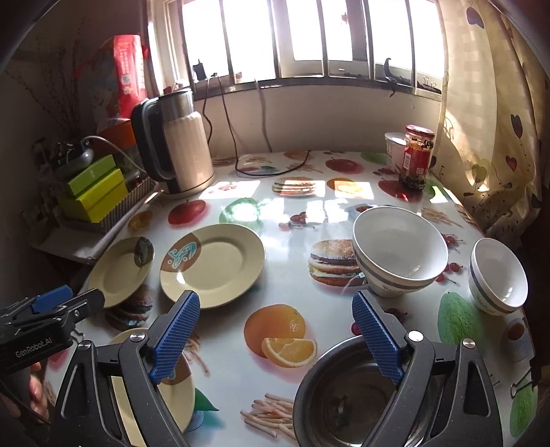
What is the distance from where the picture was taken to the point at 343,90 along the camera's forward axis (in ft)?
1.580

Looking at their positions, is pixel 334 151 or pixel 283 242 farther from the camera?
pixel 334 151

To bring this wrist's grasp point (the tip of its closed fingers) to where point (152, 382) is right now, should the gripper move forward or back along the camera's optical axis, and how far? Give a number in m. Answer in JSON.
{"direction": "back", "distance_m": 0.079}

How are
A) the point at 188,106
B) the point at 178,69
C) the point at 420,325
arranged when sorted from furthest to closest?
the point at 178,69 > the point at 188,106 > the point at 420,325

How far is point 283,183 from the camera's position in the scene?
440 millimetres

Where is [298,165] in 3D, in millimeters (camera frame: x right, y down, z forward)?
(60, -170, 509)

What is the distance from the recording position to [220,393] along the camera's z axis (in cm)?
15.6

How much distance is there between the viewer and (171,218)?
0.387m

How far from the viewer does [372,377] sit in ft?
0.486

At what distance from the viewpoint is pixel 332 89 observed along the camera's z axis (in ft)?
1.593

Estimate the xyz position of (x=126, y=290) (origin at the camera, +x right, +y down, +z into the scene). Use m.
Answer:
(-0.217, 0.083, 0.245)

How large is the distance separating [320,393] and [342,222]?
253 millimetres

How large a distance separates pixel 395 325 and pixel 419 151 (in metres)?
0.396

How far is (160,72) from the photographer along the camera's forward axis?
20.45 inches

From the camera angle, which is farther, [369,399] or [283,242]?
[283,242]

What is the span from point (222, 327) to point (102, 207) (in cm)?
45.4

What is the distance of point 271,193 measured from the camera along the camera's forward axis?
41.3cm

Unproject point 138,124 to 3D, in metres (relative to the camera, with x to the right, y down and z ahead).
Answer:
(-0.239, -0.191, 0.276)

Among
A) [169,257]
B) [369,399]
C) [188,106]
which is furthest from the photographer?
[188,106]

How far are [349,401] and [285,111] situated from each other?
0.661 m

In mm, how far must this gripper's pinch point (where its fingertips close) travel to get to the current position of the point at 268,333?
101

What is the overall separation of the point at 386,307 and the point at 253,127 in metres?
0.600

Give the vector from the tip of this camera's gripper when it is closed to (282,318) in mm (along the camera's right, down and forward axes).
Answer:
(7, 55, 87)

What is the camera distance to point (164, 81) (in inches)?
21.82

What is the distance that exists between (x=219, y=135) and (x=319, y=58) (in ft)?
1.342

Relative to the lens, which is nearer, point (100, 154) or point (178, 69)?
point (100, 154)

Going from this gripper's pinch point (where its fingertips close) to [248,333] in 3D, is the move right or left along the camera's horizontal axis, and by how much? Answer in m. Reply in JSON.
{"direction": "left", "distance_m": 0.029}
